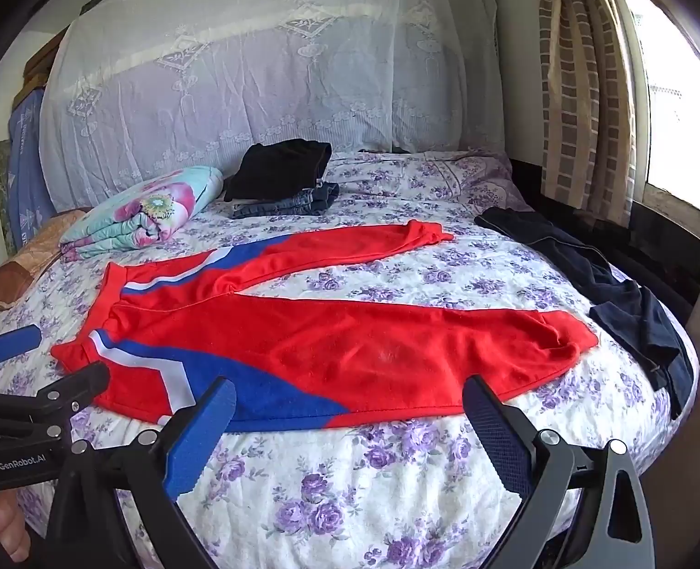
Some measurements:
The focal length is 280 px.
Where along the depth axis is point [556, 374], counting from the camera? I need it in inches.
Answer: ~7.8 in
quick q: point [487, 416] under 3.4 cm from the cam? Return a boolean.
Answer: False
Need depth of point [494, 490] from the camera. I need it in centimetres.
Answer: ~12.2 cm
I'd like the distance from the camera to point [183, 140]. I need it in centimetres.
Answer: ~76.5 cm
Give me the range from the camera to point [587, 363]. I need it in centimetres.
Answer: ~20.9 cm
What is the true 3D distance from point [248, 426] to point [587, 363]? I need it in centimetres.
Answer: ~32.3 cm
